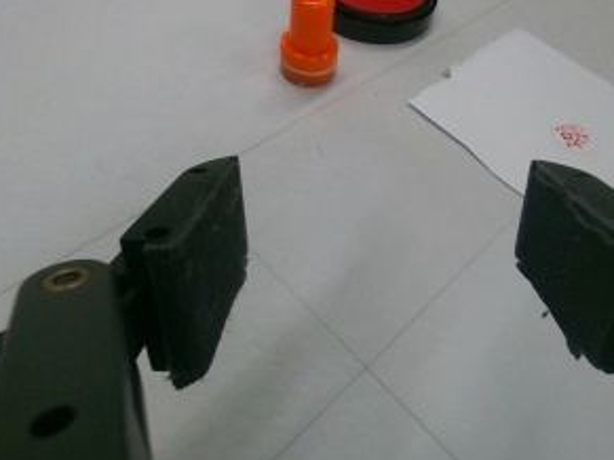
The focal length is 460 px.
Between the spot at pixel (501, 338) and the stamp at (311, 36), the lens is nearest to the spot at pixel (501, 338).
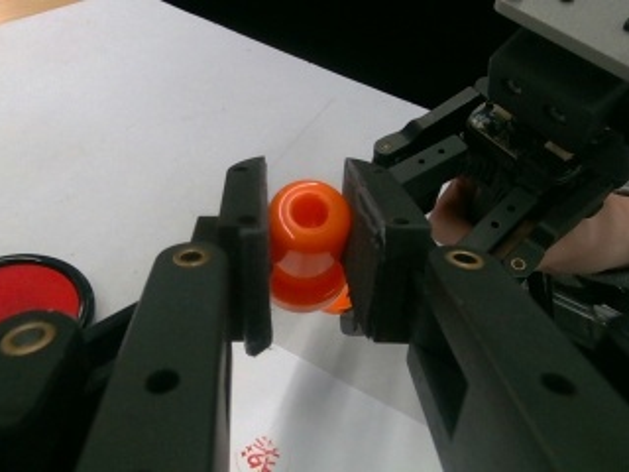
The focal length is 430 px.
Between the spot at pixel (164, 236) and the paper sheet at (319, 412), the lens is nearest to the paper sheet at (319, 412).
